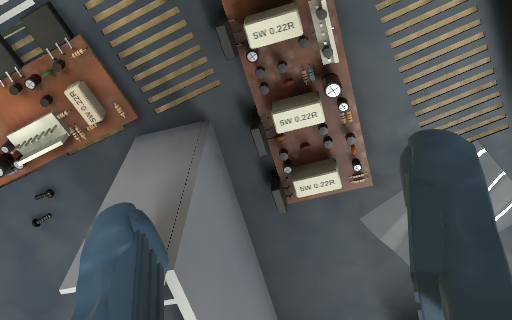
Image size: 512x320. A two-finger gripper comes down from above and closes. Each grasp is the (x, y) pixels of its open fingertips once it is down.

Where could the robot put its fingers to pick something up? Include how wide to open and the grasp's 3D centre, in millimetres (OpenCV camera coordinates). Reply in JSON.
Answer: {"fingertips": [[1, 94], [82, 55]], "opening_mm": 47, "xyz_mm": [-100, -39, 226]}

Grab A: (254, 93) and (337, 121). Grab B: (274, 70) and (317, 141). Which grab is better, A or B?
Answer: B

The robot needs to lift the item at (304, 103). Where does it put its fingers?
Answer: [[289, 69], [325, 132]]

